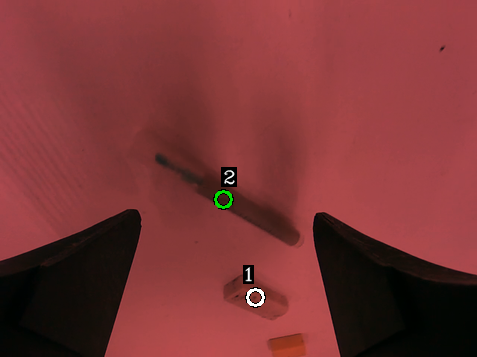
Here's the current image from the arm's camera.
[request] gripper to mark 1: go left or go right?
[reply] Right.
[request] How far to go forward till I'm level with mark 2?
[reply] 1.4 cm.
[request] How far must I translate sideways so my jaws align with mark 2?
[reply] 0.1 cm to the left.
